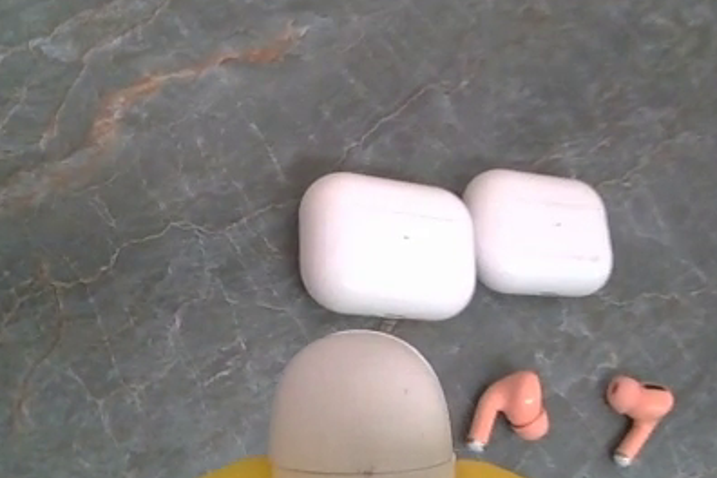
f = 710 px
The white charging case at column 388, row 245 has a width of 2 in.
